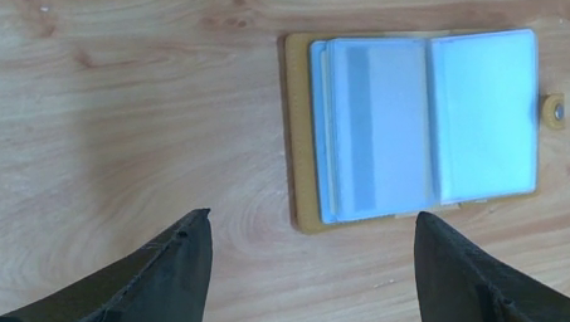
Compare the surface at x=256, y=171 with the surface at x=132, y=291: which one is closer to the camera?
[a] the surface at x=256, y=171 [b] the surface at x=132, y=291
[b] the surface at x=132, y=291
Estimate the real-world distance between the surface at x=139, y=239 and the surface at x=132, y=291.
[a] 290 mm [b] 179 mm
[b] 179 mm
Could you tell me how far apart the surface at x=352, y=42 and the surface at x=62, y=98 really are?
[a] 276 mm [b] 72 mm [c] 542 mm [d] 141 mm
[d] 141 mm
which one is more distant the surface at x=403, y=220 or the surface at x=139, y=239
[a] the surface at x=139, y=239 [b] the surface at x=403, y=220
[b] the surface at x=403, y=220
From the camera's point of view, is the surface at x=320, y=108 more than 700 mm away?
[a] Yes [b] No
[b] No
